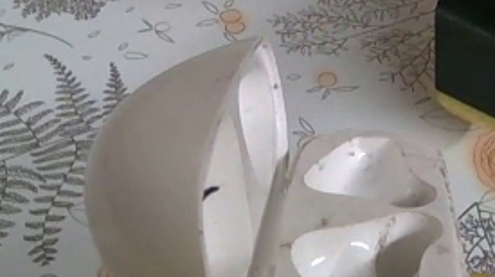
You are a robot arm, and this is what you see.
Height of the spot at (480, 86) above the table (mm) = 45
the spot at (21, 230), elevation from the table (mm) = 0
